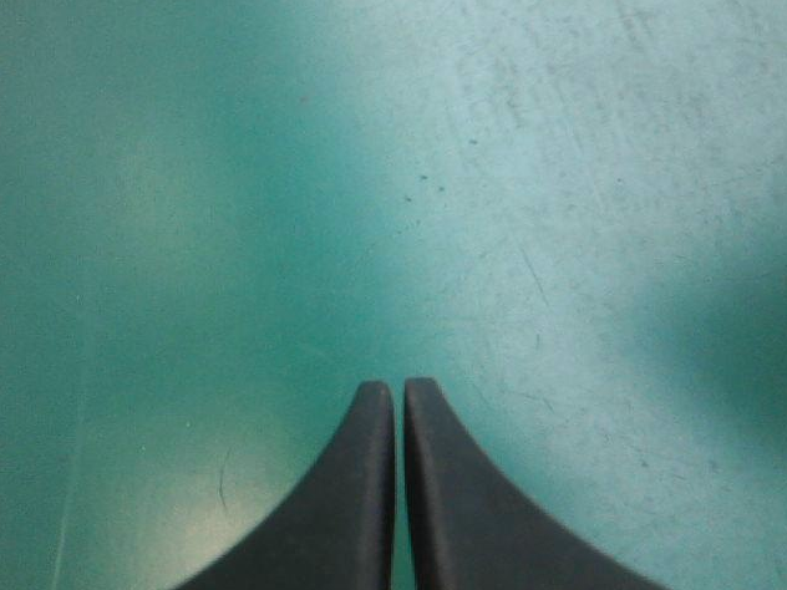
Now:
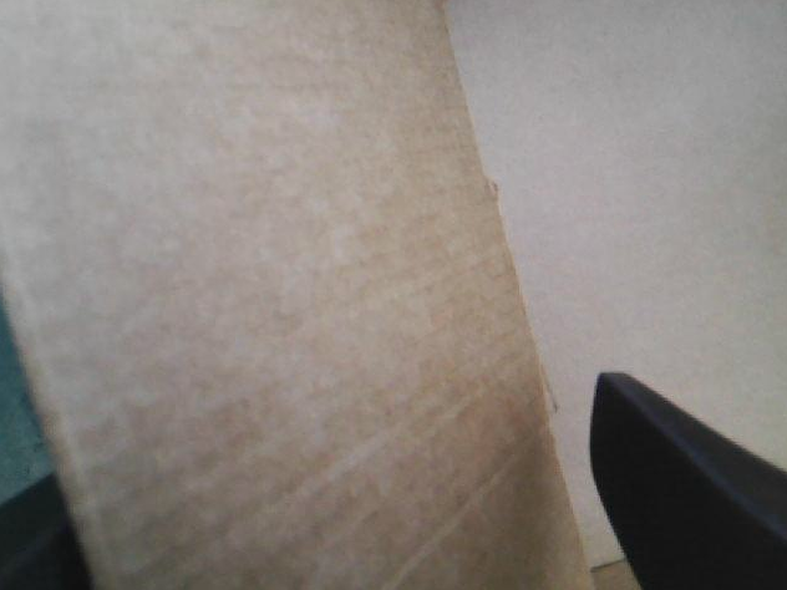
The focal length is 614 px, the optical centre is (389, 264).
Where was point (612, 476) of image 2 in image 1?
on the gripper
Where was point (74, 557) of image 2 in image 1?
on the gripper
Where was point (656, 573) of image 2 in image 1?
on the gripper
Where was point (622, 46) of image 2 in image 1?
out of view
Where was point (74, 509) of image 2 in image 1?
on the gripper
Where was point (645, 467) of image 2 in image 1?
on the gripper
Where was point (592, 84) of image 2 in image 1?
out of view
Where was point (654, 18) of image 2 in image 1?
out of view
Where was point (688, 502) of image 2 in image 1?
on the gripper
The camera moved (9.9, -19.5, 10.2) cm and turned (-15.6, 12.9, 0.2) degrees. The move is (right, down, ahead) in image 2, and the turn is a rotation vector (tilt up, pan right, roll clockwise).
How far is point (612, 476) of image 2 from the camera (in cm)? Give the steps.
In image 1: it moves with the camera, so can't triangulate
Depth by eye ≈ 11.1 cm
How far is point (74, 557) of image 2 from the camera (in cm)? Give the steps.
In image 1: it moves with the camera, so can't triangulate
Depth by eye ≈ 7.4 cm
